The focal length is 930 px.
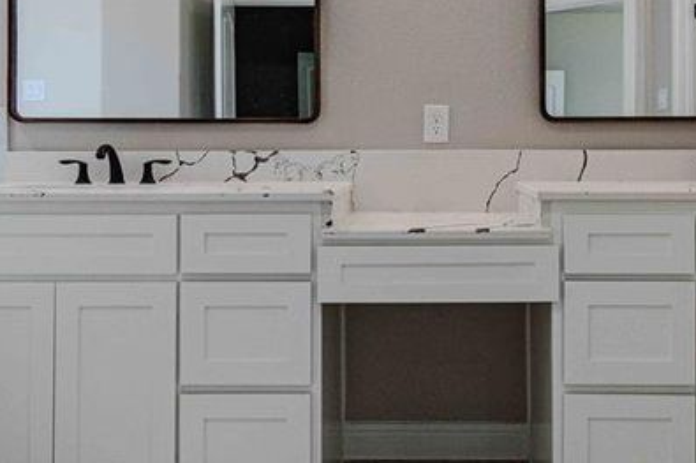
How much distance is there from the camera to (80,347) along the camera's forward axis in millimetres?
2363

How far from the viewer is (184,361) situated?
7.69 feet

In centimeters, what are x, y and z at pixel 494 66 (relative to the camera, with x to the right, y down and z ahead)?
(46, -52, 286)

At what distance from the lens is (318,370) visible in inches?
91.3

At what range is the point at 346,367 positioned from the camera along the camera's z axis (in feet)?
9.68

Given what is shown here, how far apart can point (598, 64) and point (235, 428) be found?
1524 mm

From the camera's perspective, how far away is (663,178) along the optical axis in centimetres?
280

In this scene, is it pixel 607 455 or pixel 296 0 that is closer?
pixel 607 455

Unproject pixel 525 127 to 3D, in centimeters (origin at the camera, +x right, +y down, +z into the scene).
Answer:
(56, -32, 286)

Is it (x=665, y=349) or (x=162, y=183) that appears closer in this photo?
(x=665, y=349)

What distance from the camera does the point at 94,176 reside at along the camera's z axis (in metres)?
2.91

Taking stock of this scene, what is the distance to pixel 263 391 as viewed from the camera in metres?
2.34

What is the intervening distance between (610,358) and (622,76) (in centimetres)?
97

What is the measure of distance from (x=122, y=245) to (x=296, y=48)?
2.91ft

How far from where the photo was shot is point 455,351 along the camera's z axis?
2928 millimetres

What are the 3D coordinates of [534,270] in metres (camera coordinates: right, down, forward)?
(0.46, 0.10, 2.27)

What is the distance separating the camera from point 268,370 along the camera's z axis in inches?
91.9

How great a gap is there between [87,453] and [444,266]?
1.01 metres

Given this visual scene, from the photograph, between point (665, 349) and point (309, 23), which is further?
point (309, 23)

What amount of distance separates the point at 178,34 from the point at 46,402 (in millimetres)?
1153

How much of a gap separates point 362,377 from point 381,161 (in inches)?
27.2
